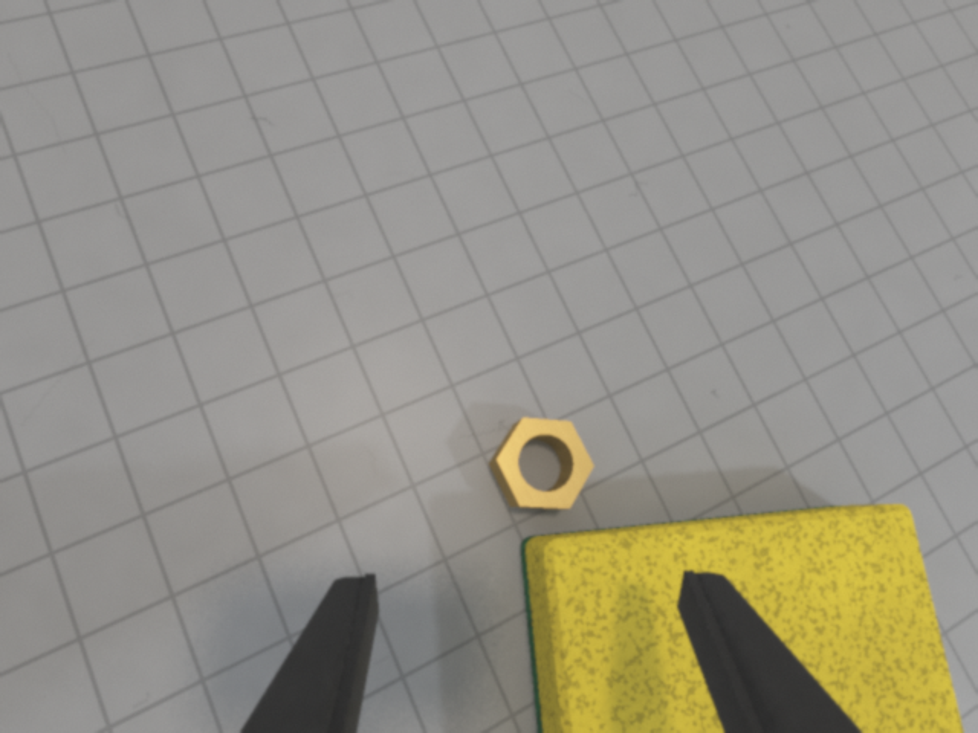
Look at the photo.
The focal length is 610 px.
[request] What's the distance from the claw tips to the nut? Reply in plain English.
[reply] The fingertips are 2.6 inches from the nut.
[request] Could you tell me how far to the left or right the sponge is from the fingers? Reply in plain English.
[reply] Looks like 2.9 inches to the right.
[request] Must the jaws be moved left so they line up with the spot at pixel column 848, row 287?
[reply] no
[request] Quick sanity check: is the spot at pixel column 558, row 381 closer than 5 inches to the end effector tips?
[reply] yes
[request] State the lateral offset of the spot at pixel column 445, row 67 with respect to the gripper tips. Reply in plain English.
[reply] Probably 0.8 inches to the left.
